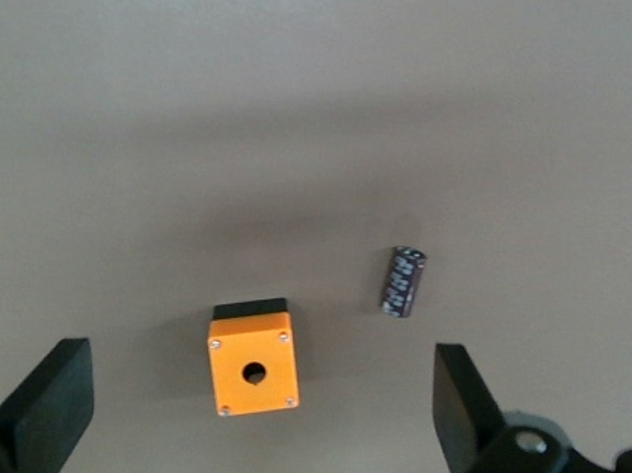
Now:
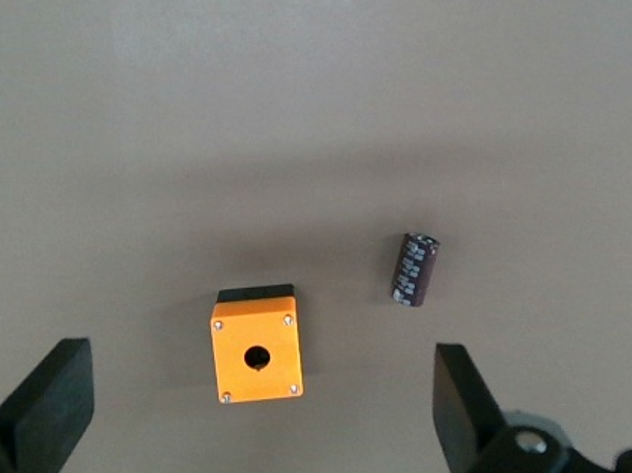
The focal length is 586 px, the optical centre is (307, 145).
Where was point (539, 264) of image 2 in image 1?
[521, 272]
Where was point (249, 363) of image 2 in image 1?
[247, 379]
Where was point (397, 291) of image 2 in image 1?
[386, 303]
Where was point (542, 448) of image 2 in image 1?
on the gripper
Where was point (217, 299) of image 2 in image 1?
[214, 315]
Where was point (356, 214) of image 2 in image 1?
[347, 230]
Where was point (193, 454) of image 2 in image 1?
[193, 460]
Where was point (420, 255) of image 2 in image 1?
[408, 269]
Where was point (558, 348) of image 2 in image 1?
[539, 350]
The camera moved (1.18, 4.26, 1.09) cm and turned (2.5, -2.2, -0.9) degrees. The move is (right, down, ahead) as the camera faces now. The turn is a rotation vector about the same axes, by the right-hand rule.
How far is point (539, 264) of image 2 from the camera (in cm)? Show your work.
Match in image 1: (521, 272)
Lens distortion: small
Without the rotation = (521, 272) rotated by (-2.5, 2.2, 0.9) degrees = (547, 305)
Parallax in y = 305 - 264 = 41 px
Pixels from centre = 305 - 145 = 160 px
Depth = (focal length * move down - pixels from centre * move ahead) / parallax = (586 * 4.26 - 160 * 1.09) / 41 = (2496.36 - 174.4) / 41 = 2321.96 / 41 = 56.6 cm
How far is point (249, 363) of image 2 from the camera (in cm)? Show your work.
Match in image 1: (247, 379)
Lens distortion: small
Without the rotation = (247, 379) rotated by (-2.5, 2.2, 0.9) degrees = (265, 408)
Parallax in y = 408 - 363 = 45 px
Pixels from centre = 408 - 145 = 263 px
Depth = (focal length * move down - pixels from centre * move ahead) / parallax = (586 * 4.26 - 263 * 1.09) / 45 = (2496.36 - 286.67) / 45 = 2209.69 / 45 = 49.1 cm
